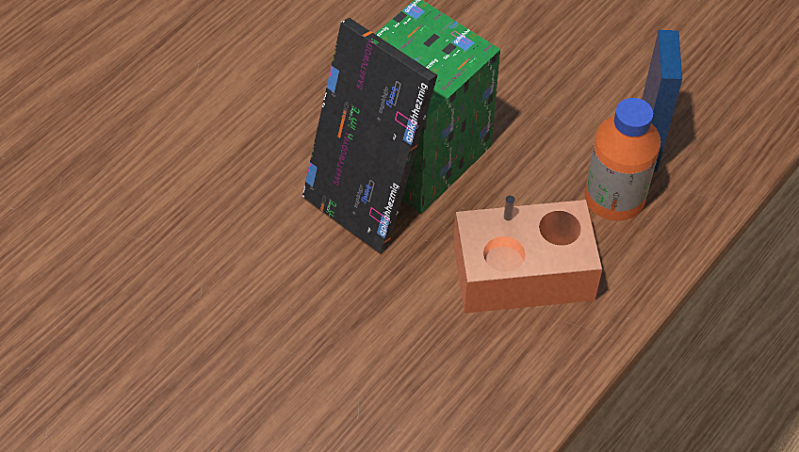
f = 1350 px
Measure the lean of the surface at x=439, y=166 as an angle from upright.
about 0 degrees

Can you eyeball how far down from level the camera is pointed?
about 56 degrees

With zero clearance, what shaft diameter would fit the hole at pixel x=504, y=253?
about 3.4 centimetres

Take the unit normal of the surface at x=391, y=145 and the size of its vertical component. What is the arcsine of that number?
about 19 degrees

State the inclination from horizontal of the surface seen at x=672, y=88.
about 90 degrees

